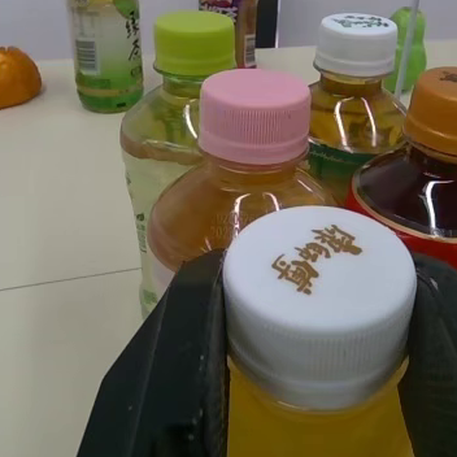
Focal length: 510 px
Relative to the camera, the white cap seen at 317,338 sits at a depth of 0.072 m.
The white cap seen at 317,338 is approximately 0.028 m in width.
